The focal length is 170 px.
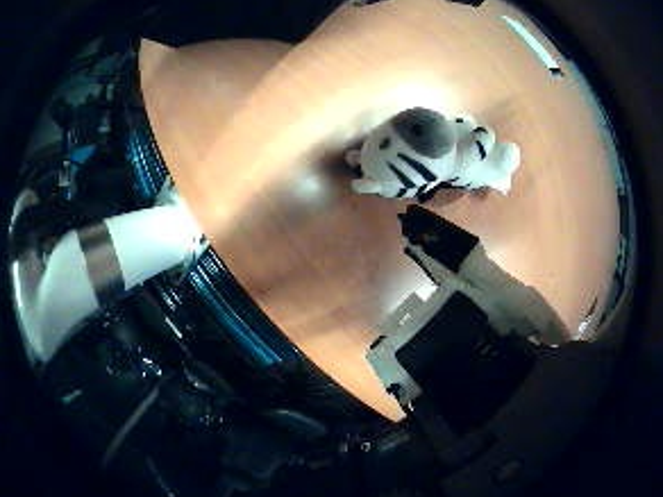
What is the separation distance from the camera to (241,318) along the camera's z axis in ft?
0.87

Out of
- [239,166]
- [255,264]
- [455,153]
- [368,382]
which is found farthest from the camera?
[368,382]

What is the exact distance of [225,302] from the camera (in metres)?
0.26

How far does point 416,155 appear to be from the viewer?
0.265ft

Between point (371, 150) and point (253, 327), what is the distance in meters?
0.31

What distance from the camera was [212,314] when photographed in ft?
0.90

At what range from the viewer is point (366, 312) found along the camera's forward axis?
0.18 metres

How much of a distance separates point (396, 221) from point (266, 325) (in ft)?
0.84

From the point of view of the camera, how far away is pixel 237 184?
154 mm

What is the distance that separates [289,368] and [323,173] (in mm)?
1746

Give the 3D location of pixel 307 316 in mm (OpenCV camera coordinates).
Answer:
(-27, 80, 191)

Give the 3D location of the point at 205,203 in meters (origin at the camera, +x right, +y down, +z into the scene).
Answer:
(-0.147, -0.053, 0.165)

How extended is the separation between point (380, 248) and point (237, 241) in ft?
0.50

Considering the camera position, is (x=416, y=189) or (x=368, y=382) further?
(x=368, y=382)

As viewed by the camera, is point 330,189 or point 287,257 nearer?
point 330,189

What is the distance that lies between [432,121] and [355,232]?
0.342ft

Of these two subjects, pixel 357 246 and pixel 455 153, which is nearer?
pixel 455 153

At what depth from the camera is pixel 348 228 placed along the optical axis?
152mm

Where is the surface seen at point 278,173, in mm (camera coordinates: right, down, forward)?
(-49, -69, 145)

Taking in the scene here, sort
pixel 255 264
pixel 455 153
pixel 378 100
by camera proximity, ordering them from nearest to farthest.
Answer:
1. pixel 455 153
2. pixel 378 100
3. pixel 255 264

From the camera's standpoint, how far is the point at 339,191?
0.471 feet

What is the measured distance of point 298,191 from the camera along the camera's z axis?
0.15 metres

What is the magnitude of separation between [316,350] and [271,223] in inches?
6.88
